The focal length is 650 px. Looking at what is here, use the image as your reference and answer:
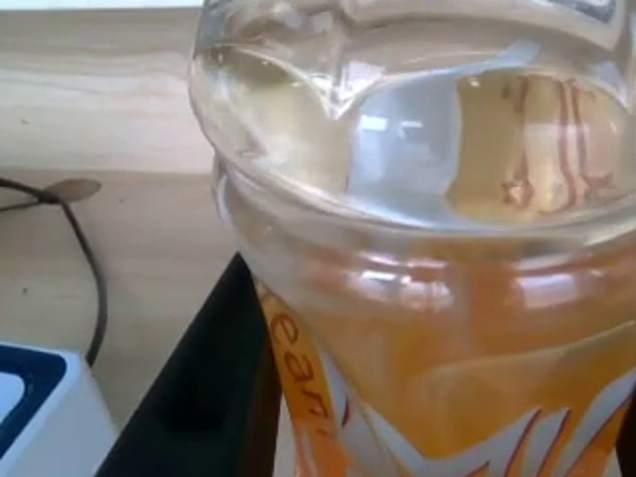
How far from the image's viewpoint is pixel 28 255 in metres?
0.488

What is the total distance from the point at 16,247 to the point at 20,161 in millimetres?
157

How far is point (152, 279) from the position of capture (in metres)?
0.448

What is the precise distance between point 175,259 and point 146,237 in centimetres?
4.3

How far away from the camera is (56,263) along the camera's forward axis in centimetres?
47.7

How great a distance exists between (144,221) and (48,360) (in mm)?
259

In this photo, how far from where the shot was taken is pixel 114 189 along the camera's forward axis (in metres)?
0.570

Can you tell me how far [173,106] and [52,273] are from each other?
0.174 meters

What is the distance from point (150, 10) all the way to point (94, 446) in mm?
362

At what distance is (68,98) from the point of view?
0.583 meters

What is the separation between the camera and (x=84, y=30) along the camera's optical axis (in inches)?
21.44

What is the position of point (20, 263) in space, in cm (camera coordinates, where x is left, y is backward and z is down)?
(20.7, -48.1, 1.8)

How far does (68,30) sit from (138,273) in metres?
0.224

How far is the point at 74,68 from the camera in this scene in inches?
22.29

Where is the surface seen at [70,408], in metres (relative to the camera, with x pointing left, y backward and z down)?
(0.093, -0.257, 0.065)

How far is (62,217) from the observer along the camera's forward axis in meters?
0.533

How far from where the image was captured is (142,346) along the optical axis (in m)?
0.385

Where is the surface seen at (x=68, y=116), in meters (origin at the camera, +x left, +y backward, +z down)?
(0.214, -0.593, -0.105)
